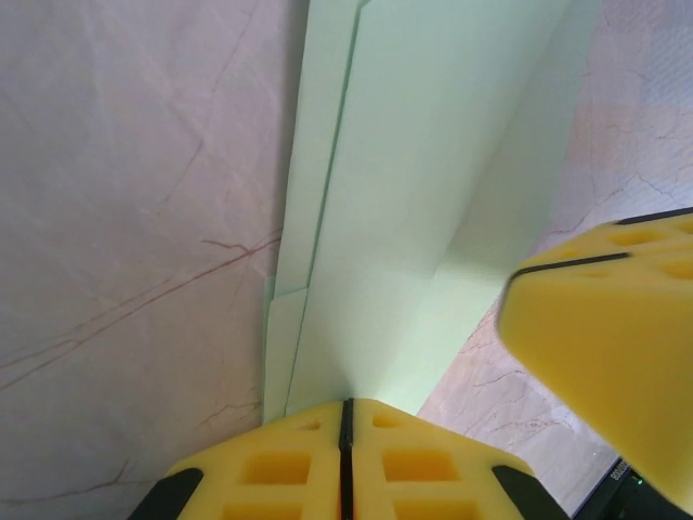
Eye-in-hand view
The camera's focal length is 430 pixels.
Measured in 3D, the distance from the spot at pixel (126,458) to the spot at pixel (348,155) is 5.9 cm.
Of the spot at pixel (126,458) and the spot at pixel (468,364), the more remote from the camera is the spot at pixel (468,364).
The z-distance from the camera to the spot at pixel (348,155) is 7.2 cm.
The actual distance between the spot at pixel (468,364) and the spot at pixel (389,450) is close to 6.4 cm.
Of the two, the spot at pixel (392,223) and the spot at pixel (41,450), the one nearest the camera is the spot at pixel (41,450).
